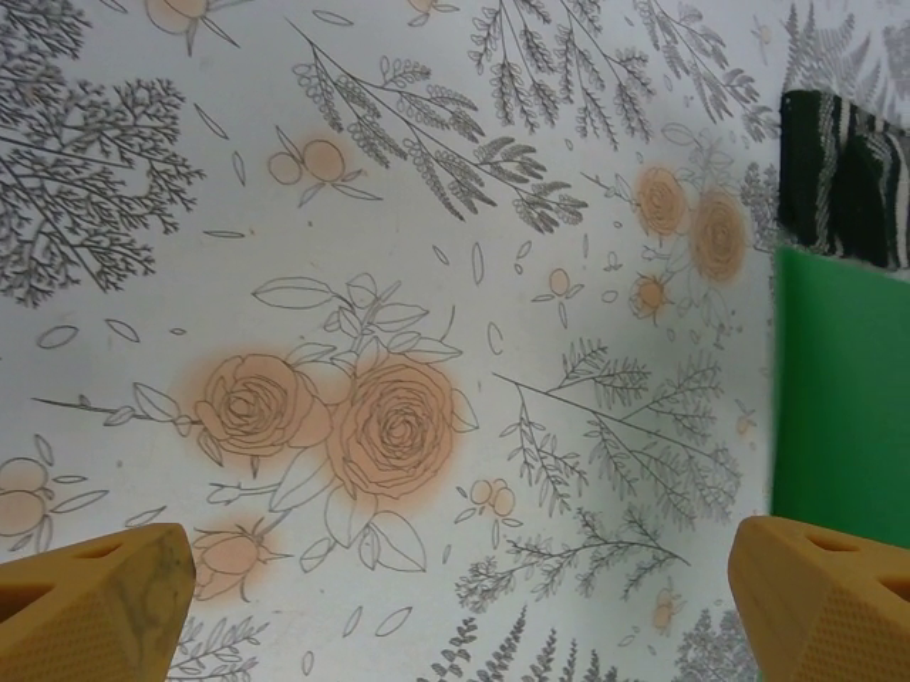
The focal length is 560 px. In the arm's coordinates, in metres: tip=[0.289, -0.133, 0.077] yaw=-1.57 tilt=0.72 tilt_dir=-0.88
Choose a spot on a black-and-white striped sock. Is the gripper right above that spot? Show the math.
Black-and-white striped sock: pixel (838, 171)
Where the gripper would land: (316, 470)
Offset right in the image ≈ 0.276 m
Offset up in the image ≈ 0.118 m
Image right, in the arm's axes = (cos(yaw), sin(yaw)) = (cos(-1.57), sin(-1.57)) = (0.001, -1.000)
Image up, in the arm's axes = (-sin(yaw), cos(yaw)) = (1.000, 0.001)
Move = offset right × image right + offset up × image up = 0.276 × (0.001, -1.000) + 0.118 × (1.000, 0.001) = (0.118, -0.276) m
Target = tip + move = (0.289, -0.133) + (0.118, -0.276) = (0.407, -0.409) m
Length of the move = √(0.118² + (-0.276)²) = 0.300 m
Lined up (within 0.02 m)? 0.300 ≥ 0.02, so no
